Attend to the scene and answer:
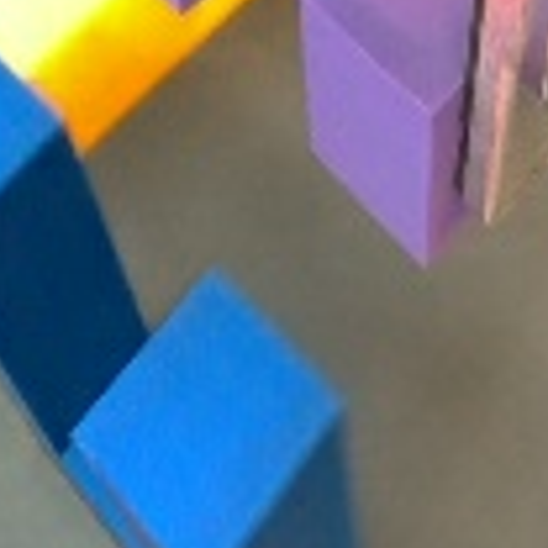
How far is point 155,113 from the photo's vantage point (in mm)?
296

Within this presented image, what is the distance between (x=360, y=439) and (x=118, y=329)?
7.4 cm

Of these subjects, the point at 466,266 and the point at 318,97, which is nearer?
the point at 318,97

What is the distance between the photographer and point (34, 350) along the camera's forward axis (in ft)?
0.60

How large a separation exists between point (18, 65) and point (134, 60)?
0.137 feet

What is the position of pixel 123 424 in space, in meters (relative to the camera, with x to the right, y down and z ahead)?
(-0.023, 0.017, 0.131)

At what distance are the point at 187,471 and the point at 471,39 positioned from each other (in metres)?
0.07

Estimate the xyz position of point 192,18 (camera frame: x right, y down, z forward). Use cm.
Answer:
(-2.8, -6.9, 29.9)

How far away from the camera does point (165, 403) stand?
13.2 centimetres

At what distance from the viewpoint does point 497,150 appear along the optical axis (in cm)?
12.8

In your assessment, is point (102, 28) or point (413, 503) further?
point (102, 28)

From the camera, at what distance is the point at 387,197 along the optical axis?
151 mm

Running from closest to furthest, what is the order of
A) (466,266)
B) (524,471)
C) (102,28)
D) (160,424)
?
(160,424), (524,471), (466,266), (102,28)

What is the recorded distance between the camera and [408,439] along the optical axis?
0.23m

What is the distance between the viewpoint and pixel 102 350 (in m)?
0.20

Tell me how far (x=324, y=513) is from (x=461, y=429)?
9.8cm

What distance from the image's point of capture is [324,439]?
12.8cm

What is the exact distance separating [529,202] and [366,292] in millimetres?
58

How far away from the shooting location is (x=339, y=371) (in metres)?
0.24

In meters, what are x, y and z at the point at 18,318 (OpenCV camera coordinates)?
(-0.051, 0.007, 0.175)

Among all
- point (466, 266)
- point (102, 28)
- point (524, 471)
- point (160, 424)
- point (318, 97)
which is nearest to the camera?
point (160, 424)

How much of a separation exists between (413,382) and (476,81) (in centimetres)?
12.2

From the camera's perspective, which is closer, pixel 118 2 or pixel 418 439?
pixel 418 439
